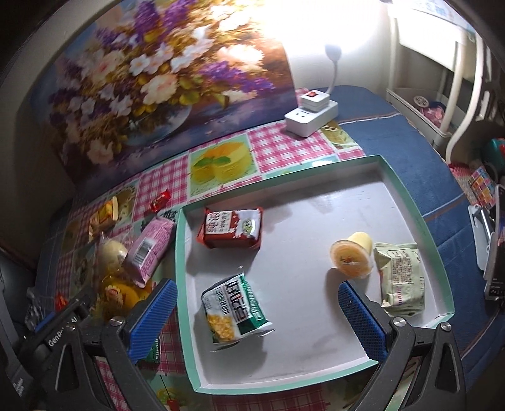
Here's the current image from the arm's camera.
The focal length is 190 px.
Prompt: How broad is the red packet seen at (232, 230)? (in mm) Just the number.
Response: 44

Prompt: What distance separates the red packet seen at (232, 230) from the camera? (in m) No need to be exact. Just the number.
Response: 0.22

